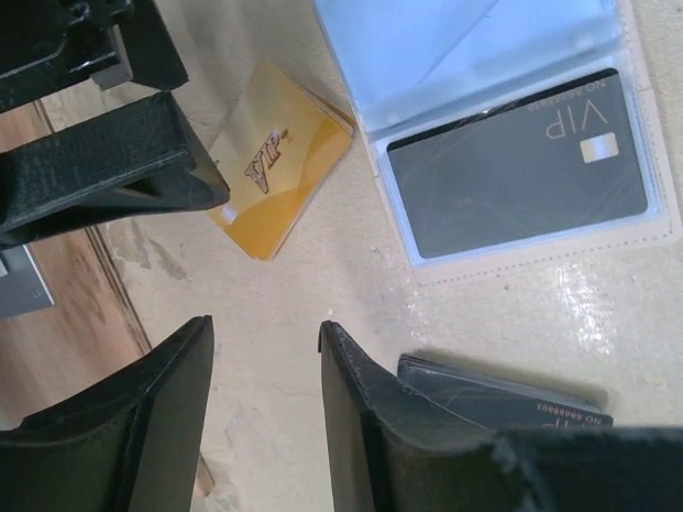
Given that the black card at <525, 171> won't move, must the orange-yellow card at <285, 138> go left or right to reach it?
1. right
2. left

1.

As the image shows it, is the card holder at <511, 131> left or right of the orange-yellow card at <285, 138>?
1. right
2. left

1.

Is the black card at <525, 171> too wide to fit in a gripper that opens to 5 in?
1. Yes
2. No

2.

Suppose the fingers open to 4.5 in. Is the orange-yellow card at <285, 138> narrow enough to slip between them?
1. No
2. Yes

2.

